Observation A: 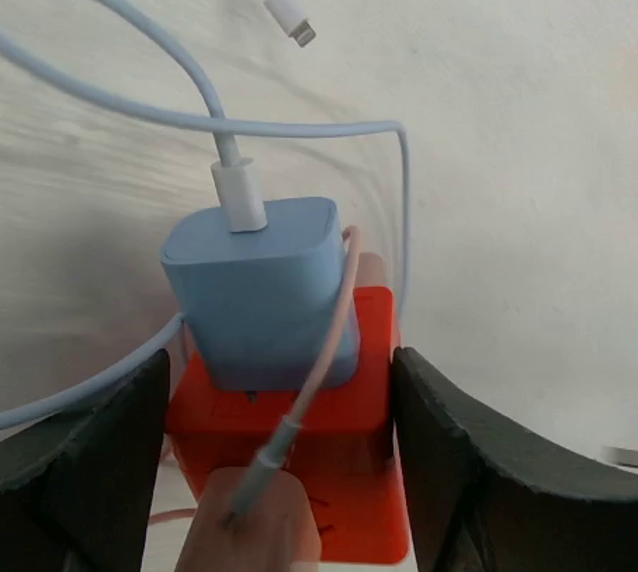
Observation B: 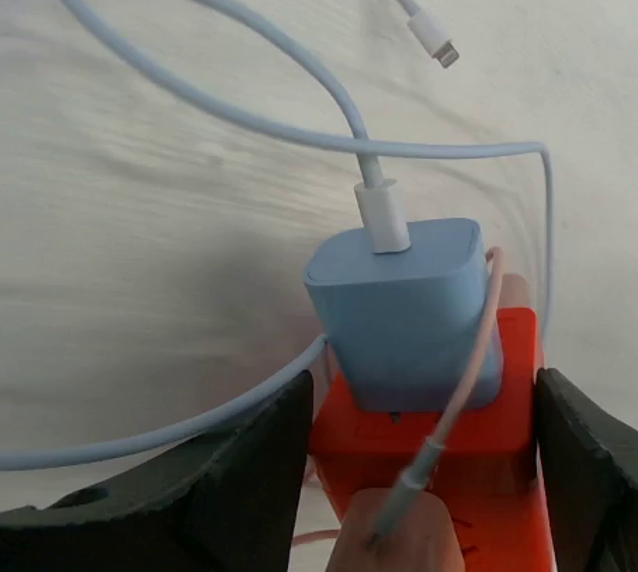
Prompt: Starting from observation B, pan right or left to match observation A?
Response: Right

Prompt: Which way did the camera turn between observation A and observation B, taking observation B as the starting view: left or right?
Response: Right

